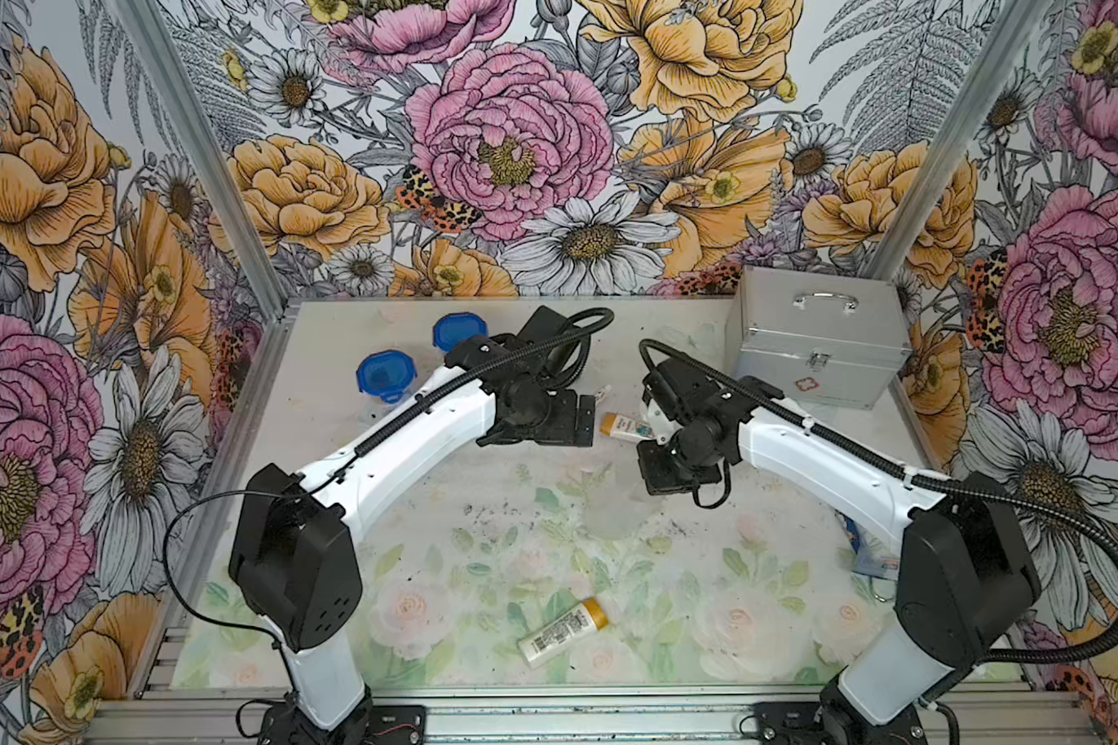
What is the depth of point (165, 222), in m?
0.921
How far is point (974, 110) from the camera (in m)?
0.947
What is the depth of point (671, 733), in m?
0.768
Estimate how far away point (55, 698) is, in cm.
71.1
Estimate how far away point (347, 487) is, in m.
0.479
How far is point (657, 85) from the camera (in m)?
0.943
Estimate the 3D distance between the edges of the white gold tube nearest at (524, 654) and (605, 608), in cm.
12.3
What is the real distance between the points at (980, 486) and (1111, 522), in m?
0.441
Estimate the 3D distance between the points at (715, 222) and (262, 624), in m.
0.956
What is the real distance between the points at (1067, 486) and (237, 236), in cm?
132.4
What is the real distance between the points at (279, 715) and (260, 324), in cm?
73.4
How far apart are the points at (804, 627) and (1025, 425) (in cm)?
42.1
